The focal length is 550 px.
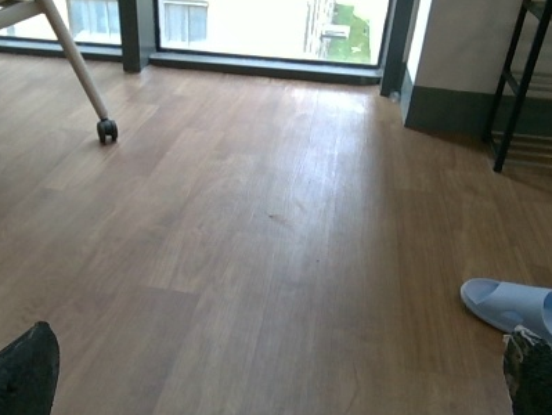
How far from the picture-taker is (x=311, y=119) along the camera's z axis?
155.6 cm

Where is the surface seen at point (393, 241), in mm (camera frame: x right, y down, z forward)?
(215, 63, 1042)

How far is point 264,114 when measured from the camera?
157.8 centimetres

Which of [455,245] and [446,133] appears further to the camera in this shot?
[446,133]

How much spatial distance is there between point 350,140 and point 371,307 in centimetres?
66.2

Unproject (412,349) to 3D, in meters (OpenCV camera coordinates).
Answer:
(0.194, 0.202, 0.800)

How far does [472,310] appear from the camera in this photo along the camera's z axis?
86.6 cm

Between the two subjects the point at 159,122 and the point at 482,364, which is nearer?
the point at 482,364

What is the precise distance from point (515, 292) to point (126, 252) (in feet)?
2.06

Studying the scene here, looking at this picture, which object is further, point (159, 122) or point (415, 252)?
point (159, 122)

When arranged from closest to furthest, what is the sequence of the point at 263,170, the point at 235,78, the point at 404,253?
the point at 404,253
the point at 263,170
the point at 235,78

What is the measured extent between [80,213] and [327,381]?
1.933ft

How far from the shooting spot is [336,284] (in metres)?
0.92

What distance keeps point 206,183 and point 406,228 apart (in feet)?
1.39

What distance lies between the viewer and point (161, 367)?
0.73 metres

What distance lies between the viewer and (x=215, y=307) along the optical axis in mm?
845

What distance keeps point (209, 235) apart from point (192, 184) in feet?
0.68

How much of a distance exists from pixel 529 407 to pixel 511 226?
43.77 inches

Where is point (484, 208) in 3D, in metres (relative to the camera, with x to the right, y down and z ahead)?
(0.429, 0.002, 1.178)

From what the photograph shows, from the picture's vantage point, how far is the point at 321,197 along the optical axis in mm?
1174

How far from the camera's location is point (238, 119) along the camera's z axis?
1.52 metres

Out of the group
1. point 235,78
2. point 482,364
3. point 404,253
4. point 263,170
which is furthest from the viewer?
point 235,78

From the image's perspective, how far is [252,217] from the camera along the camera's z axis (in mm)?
1081
